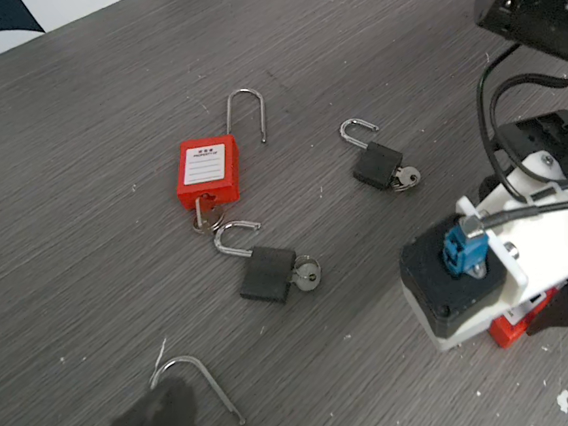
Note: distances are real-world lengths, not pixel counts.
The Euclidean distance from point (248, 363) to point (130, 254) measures 11.4 cm.
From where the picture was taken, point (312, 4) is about 44.7 cm away.
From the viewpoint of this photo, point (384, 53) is 39.6 cm away.
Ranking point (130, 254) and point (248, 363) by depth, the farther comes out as point (130, 254).
